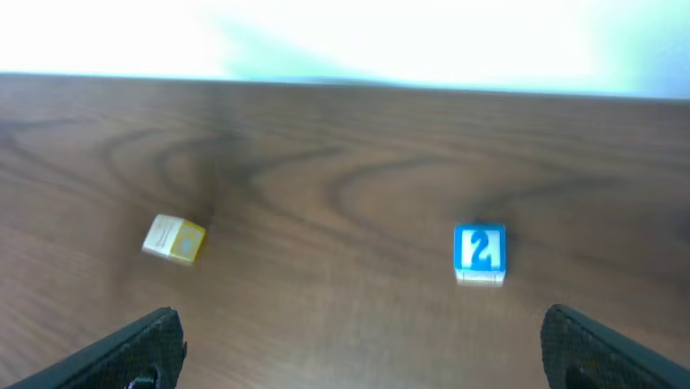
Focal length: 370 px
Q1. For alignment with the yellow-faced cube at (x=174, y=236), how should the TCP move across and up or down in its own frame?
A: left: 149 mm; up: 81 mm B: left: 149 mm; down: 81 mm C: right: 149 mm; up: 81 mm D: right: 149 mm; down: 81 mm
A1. B

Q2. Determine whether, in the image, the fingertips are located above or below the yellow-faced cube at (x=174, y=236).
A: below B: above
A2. A

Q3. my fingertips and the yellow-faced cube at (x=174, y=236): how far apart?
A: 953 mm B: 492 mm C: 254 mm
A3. C

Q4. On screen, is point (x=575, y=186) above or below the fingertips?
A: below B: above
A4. B

